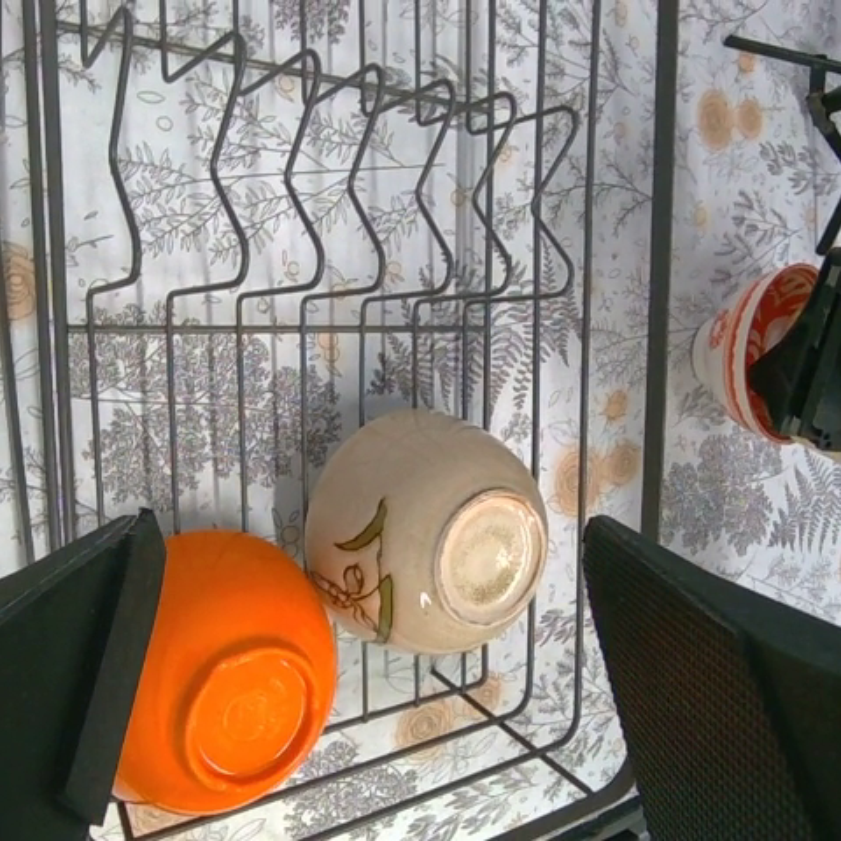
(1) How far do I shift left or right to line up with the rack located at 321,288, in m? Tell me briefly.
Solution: Should be 0.026 m to the left.
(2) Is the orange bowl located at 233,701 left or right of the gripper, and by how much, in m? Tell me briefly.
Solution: My estimate is 0.050 m to the left.
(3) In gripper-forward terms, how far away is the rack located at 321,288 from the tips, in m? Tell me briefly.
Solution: Around 0.203 m forward.
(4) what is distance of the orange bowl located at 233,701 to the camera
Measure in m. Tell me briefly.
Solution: It's roughly 0.271 m from the lens.
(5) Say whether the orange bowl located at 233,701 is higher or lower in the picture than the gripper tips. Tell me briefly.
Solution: The orange bowl located at 233,701 is lower in the picture.
